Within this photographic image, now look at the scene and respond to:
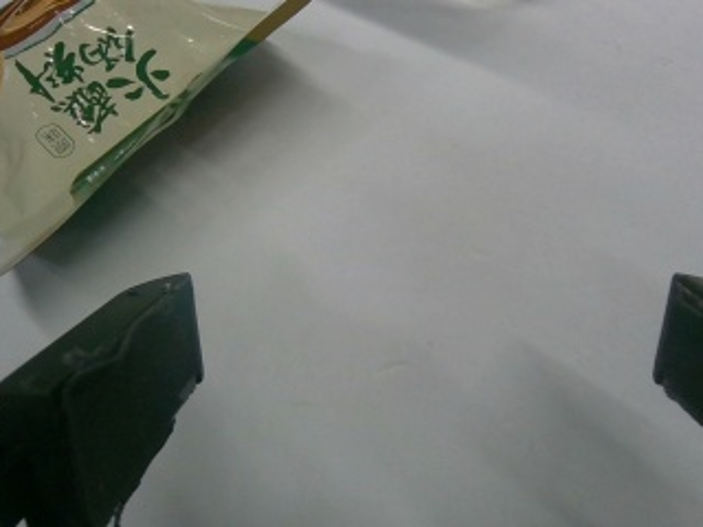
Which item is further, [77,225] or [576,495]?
[77,225]

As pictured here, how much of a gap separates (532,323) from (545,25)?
13.3 cm

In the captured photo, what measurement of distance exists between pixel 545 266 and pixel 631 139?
0.198 ft

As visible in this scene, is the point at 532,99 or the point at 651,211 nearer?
the point at 651,211

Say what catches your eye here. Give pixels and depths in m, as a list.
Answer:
- packet (86, 88): 0.192 m

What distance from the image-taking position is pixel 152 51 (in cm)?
19.9

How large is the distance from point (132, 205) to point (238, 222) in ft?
0.133

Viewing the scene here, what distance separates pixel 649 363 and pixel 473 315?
0.048 meters

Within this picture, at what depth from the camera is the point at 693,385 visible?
0.252 ft

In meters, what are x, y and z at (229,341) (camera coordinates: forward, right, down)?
(0.141, -0.035, 0.023)

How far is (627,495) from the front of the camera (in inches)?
4.24

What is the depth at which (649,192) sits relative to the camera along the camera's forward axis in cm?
14.6

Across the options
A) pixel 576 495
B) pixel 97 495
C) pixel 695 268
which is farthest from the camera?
pixel 695 268

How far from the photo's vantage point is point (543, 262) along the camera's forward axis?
0.140m

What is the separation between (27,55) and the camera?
20.1cm

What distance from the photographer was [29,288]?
16.1cm

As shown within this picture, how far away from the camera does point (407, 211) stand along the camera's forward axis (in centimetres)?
15.5

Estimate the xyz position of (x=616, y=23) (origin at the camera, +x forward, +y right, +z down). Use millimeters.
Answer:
(185, 107, -98)
